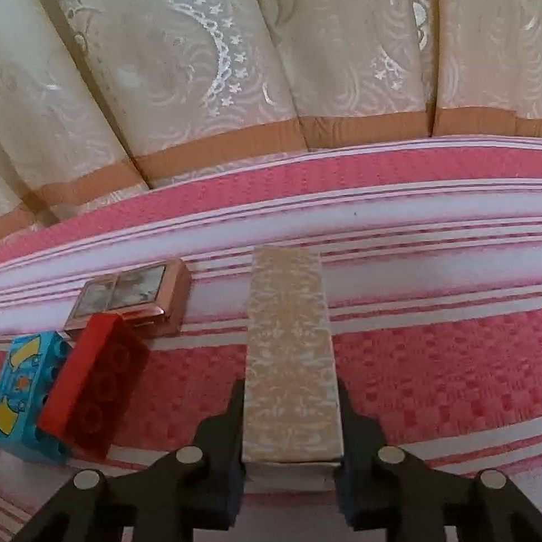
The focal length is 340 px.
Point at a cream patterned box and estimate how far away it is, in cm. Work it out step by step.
Position in the image: (291, 357)
Opposite edges: (245, 367), (336, 370)
Span in pixels = √((336 - 245)² + (370 - 367)²) = 91 px
Real span ≈ 2.5 cm
Depth = focal length · real span / span in pixels = 340 · 2.5 / 91 = 9.3 cm
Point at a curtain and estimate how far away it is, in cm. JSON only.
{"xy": [226, 56], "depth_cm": 21.0}
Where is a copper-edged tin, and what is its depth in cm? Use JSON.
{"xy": [131, 296], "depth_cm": 17.3}
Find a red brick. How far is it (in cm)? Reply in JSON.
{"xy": [95, 391], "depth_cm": 12.9}
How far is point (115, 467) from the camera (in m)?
0.127
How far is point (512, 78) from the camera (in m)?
0.205
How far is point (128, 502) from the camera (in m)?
0.063
